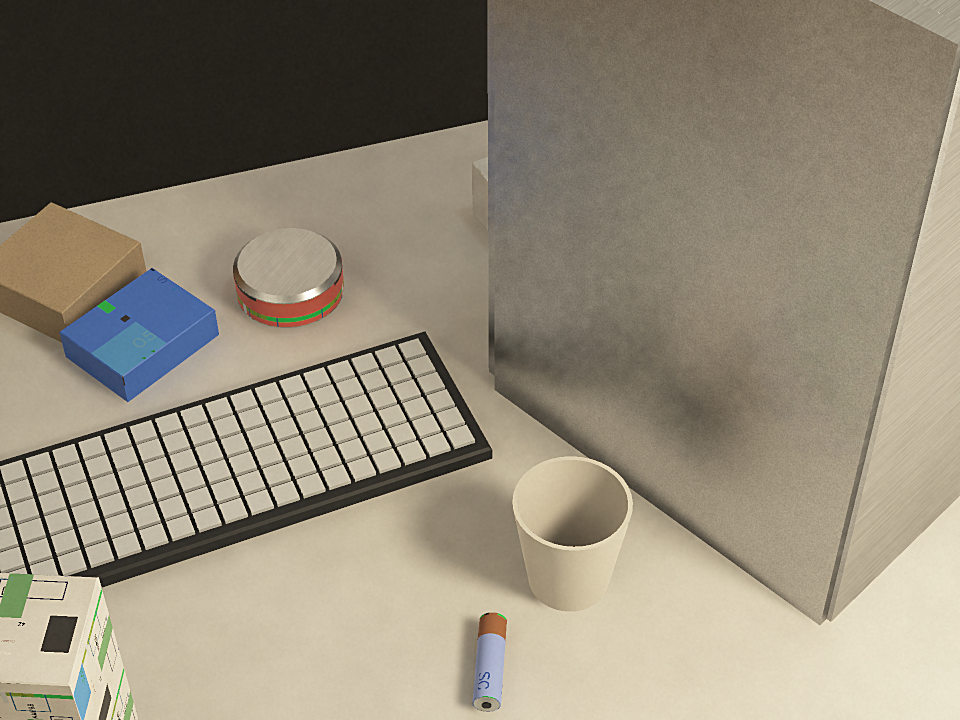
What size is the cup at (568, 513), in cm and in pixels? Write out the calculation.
Actual size ≈ 10.1 cm
Endpoints: (540, 600), (587, 458)
Apparent size = √((587 − 540)² + (600 − 458)²) = 150 px
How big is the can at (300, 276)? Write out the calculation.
Actual size ≈ 8.3 cm
Endpoints: (235, 283), (342, 272)
Apparent size = √((342 − 235)² + (283 − 272)²) = 108 px
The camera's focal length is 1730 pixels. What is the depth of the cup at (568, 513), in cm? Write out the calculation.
Depth = focal length × actual size ÷ apparent size = 1730 × 10.1 ÷ 150 = 116.5 cm
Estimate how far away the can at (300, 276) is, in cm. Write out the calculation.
Depth = focal length × actual size ÷ apparent size = 1730 × 8.3 ÷ 108 = 133.0 cm
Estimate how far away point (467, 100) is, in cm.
195.2
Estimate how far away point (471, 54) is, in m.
1.907
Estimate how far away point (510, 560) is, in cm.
118.8
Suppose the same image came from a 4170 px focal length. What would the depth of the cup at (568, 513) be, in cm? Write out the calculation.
Depth = focal length × actual size ÷ apparent size = 4170 × 10.1 ÷ 150 = 280.8 cm
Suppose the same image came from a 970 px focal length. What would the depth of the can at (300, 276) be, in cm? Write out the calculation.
Depth = focal length × actual size ÷ apparent size = 970 × 8.3 ÷ 108 = 74.5 cm
